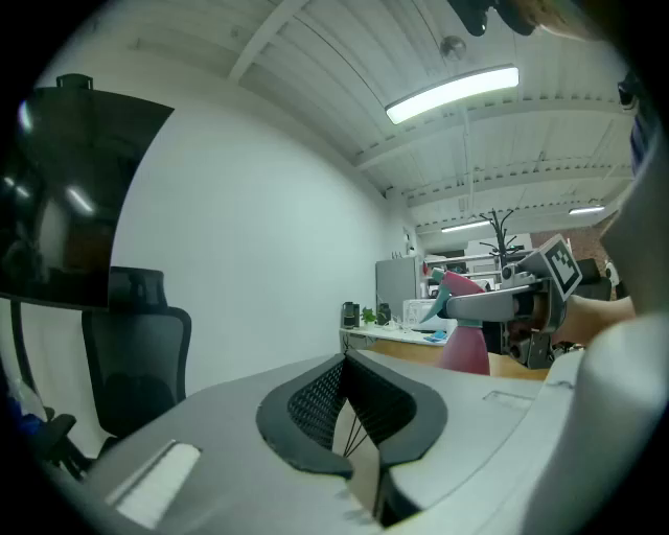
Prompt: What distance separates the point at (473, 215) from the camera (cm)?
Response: about 301.8 cm

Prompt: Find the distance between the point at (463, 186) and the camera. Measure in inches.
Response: about 82.8 in

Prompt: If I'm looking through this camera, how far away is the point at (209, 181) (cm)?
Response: about 66.2 cm

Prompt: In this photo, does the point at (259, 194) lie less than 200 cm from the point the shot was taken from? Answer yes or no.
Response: yes

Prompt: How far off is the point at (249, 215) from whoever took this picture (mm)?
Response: about 856 mm

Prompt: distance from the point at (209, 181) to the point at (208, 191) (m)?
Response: about 0.066 m

